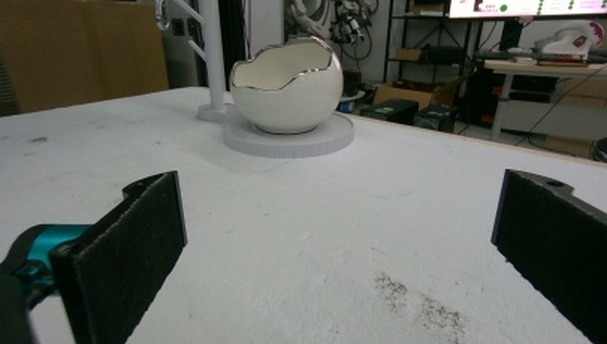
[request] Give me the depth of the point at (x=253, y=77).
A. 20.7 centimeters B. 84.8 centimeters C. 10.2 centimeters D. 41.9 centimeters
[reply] D
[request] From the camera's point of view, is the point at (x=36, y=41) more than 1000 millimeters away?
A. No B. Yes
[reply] B
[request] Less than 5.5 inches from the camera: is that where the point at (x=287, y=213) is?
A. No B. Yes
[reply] A
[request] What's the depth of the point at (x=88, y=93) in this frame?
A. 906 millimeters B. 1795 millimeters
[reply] B
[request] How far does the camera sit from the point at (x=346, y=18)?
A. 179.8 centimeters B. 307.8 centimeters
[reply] B
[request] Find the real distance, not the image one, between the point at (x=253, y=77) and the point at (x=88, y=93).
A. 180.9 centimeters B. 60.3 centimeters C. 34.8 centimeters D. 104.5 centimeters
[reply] A
